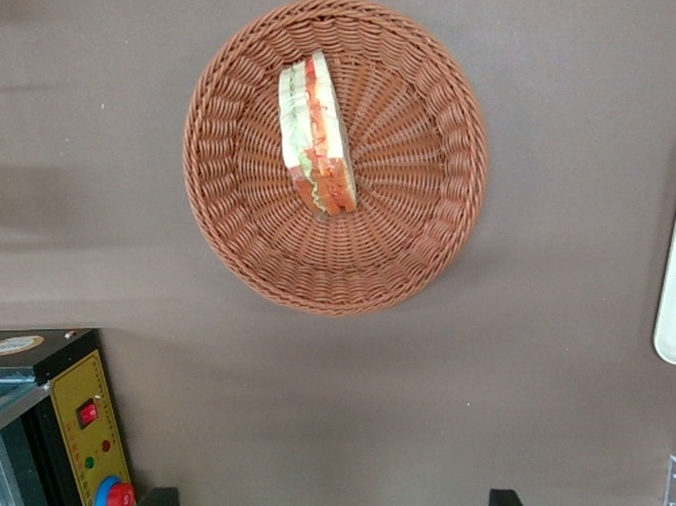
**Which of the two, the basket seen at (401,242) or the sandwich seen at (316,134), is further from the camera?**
The basket is the farther one.

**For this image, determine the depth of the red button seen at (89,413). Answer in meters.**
Looks like 0.602 meters.

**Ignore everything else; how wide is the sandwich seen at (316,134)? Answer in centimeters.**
5.4 centimeters

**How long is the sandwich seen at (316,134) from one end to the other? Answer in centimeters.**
It measures roughly 14.4 centimeters.

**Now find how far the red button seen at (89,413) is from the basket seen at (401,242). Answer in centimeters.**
About 40.8 centimeters.

